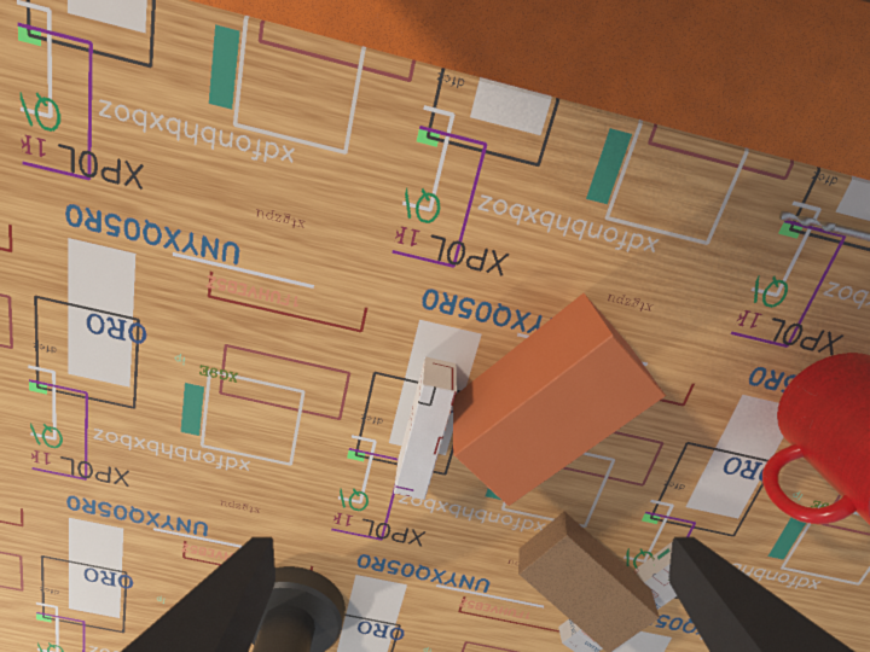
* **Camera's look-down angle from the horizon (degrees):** 68°
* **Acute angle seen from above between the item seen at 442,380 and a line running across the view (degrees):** 76°
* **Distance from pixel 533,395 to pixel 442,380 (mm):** 70 millimetres
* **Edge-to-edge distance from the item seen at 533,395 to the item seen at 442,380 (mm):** 5 millimetres
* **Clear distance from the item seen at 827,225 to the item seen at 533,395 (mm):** 123 millimetres
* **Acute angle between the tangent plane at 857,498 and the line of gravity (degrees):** 0°
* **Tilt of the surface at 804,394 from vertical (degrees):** 0°
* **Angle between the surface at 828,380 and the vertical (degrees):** 0°
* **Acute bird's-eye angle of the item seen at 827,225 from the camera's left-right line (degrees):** 13°
